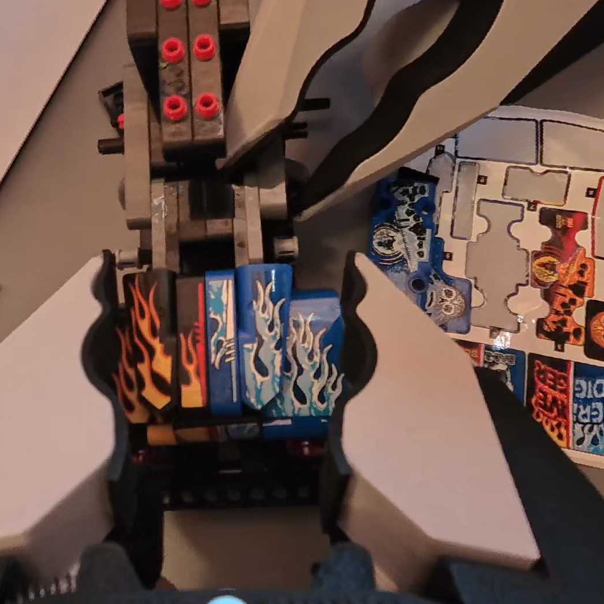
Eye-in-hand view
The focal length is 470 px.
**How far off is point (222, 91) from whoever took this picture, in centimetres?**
About 11.7 centimetres from the camera.

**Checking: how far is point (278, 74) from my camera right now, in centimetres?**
The depth is 11.6 centimetres.

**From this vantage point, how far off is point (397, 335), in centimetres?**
Estimated at 10.2 centimetres.

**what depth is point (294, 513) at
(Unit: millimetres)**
Looks like 168 millimetres.

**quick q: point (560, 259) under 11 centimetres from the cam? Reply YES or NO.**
NO

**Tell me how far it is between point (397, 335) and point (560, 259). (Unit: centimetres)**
The distance is about 13.2 centimetres.

